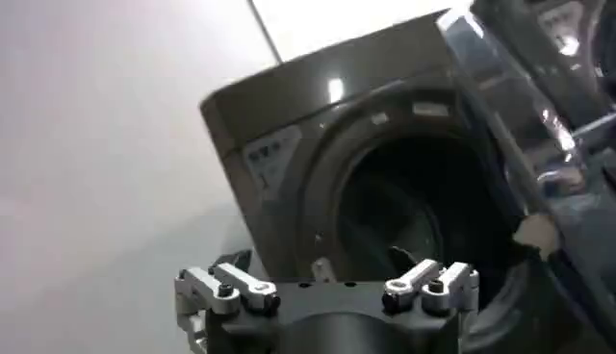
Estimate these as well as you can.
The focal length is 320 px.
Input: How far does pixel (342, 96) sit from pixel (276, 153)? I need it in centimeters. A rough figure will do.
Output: 19 centimeters.
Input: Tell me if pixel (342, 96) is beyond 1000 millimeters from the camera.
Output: No.
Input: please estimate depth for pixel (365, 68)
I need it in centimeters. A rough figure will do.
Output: 70 centimeters.
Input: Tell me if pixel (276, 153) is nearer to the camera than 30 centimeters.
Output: No.
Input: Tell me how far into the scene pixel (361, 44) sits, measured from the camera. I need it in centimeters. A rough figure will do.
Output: 71 centimeters.
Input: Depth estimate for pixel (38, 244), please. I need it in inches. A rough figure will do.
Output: 42 inches.
